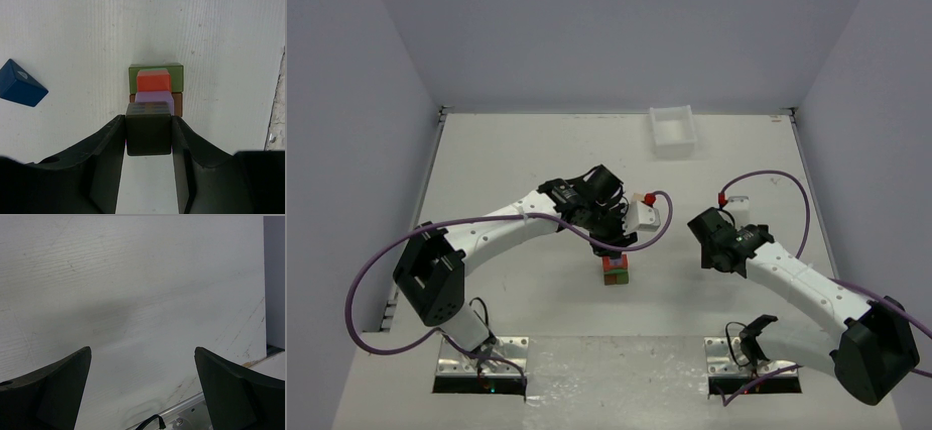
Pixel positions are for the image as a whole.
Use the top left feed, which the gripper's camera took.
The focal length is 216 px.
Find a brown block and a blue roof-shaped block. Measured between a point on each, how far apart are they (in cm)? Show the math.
Brown block: pixel (178, 104), depth ≈ 24.2 cm
Blue roof-shaped block: pixel (20, 83), depth ≈ 23.2 cm
Difference across the image ≈ 17.5 cm
Depth difference = 24.2 − 23.2 = 1.0 cm
Distance = √(difference across the image² + depth difference²) = √(17.5² + 1.0²) = 17.5 cm
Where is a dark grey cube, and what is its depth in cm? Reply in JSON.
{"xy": [148, 135], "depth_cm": 14.3}
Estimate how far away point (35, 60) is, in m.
0.251
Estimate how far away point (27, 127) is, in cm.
27.1
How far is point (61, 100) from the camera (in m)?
0.265
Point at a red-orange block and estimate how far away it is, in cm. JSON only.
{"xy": [153, 80], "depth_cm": 19.6}
